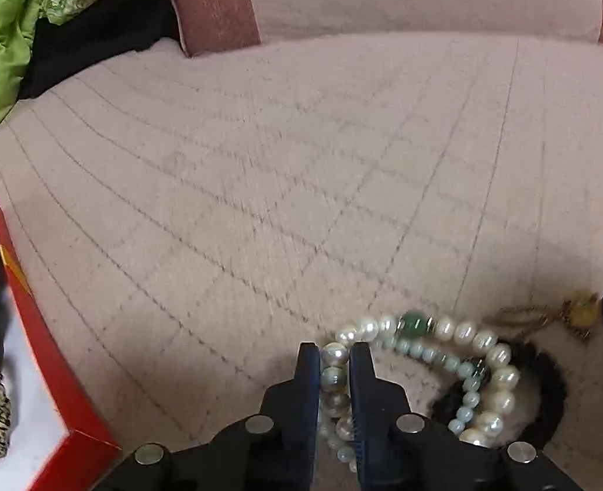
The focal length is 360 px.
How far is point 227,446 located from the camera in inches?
2.72

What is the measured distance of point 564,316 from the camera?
0.436 ft

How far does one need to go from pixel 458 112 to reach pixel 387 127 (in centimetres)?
6.6

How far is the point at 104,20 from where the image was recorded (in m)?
0.372

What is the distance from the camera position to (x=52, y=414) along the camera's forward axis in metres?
0.119

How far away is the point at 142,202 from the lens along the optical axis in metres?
0.211

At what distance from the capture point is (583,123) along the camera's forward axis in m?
0.235

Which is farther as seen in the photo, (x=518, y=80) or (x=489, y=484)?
(x=518, y=80)

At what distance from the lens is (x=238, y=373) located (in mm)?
137

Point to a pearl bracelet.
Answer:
(455,367)

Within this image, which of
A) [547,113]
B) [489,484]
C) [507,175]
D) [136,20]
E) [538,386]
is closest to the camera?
[489,484]

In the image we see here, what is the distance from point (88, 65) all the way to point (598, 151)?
0.585 metres

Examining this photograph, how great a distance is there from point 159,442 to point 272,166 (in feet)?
0.540

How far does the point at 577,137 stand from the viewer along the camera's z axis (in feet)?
0.724

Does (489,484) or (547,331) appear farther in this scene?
(547,331)

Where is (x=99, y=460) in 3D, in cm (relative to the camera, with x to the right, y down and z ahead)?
(-8.0, 8.0, 10.3)

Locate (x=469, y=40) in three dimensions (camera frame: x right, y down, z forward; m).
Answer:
(0.204, -0.263, 0.363)

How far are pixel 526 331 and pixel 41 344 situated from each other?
0.712ft

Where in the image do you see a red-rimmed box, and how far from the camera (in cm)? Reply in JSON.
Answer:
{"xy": [40, 337], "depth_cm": 13.0}
